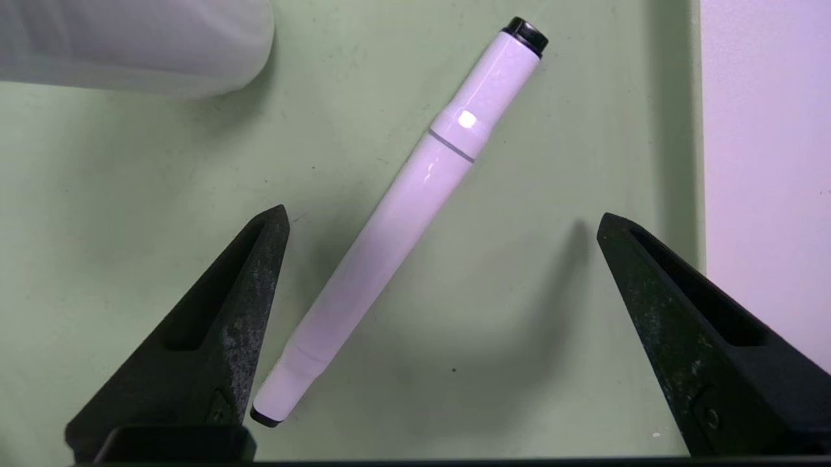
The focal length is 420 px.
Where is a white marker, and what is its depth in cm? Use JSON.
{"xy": [396, 221], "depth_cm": 12.2}
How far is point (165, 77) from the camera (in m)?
0.080
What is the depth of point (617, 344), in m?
0.154
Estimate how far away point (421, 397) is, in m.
0.162
